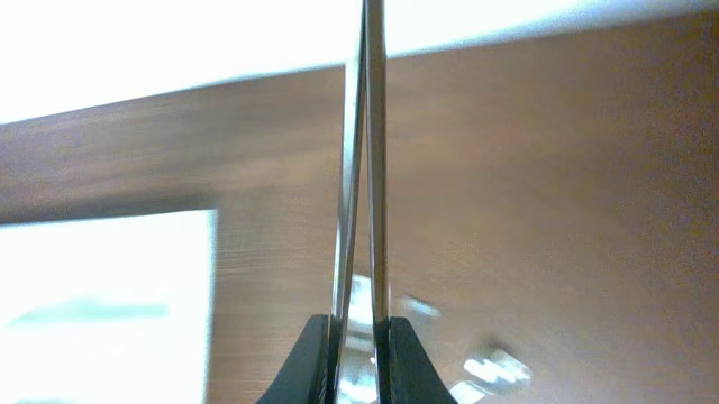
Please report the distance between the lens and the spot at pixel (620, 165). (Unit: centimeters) 33.7 cm
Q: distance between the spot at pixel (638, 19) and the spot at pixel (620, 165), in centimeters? 16.0 cm
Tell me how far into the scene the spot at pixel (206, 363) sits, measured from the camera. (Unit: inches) 14.6 in
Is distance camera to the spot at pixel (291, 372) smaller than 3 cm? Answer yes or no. no
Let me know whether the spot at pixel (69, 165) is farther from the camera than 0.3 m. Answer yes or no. yes
